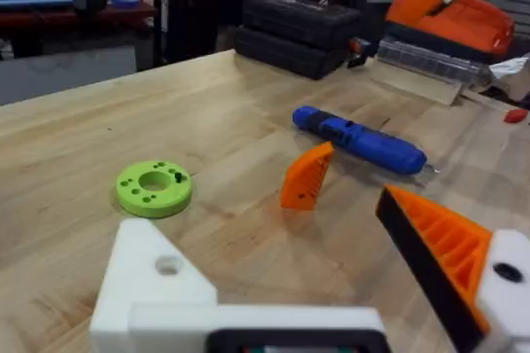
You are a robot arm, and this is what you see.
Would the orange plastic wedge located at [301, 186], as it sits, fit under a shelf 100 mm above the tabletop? yep
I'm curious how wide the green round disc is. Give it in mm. 88 mm
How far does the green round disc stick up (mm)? 21 mm
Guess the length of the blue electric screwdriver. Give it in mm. 200 mm
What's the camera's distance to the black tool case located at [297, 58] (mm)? 782 mm
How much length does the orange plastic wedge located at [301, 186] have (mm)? 80 mm
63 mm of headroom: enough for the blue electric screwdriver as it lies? yep
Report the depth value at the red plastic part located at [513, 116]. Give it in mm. 711 mm
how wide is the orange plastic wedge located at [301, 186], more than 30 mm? yep
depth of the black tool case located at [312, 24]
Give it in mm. 740 mm
